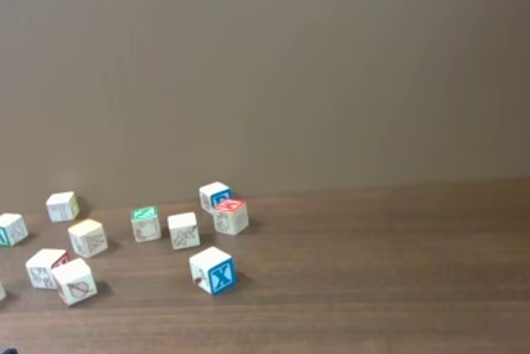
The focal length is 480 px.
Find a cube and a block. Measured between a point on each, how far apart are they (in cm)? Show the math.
Cube: pixel (46, 259), depth ≈ 48.7 cm
Block: pixel (213, 263), depth ≈ 44.6 cm
Difference in the image plane ≈ 17.5 cm
Depth difference = 48.7 − 44.6 = 4.1 cm
Straight-line distance = √(difference in the image plane² + depth difference²) = √(17.5² + 4.1²) = 18.0 cm
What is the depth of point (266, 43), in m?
0.564
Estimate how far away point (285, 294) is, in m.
0.440
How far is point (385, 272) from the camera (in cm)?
45.5
